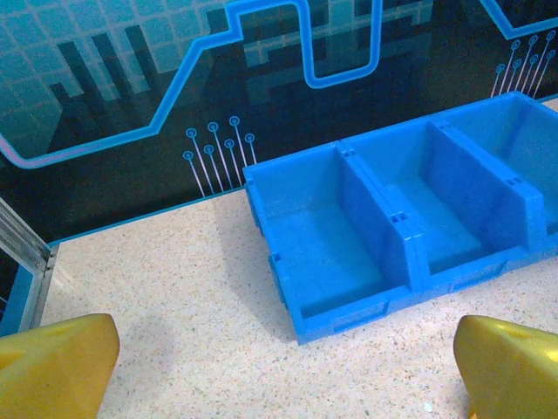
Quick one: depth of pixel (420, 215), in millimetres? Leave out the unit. 526
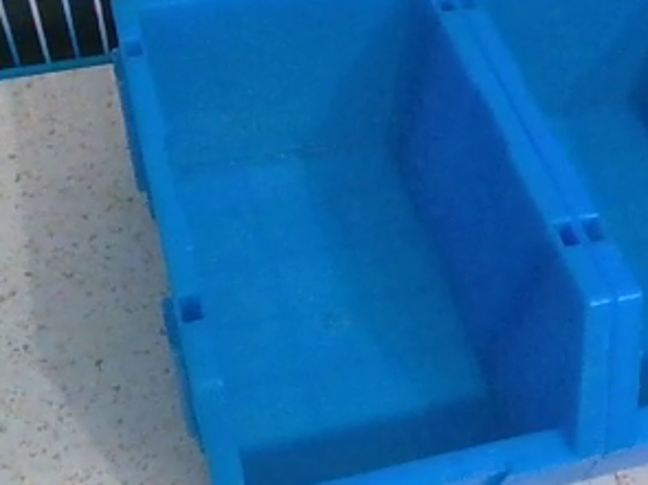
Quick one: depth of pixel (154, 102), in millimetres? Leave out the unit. 356
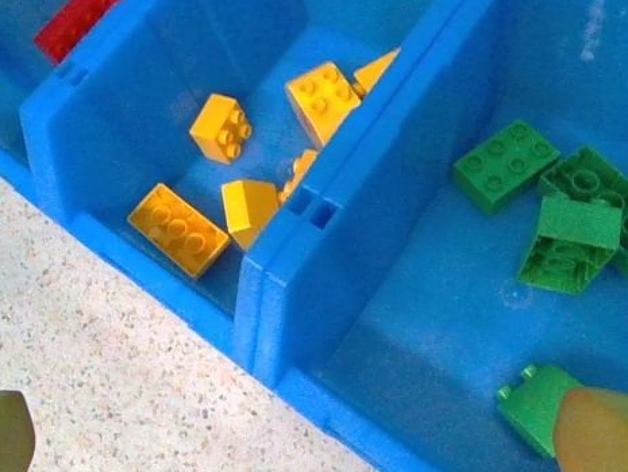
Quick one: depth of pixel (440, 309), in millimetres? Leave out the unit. 288
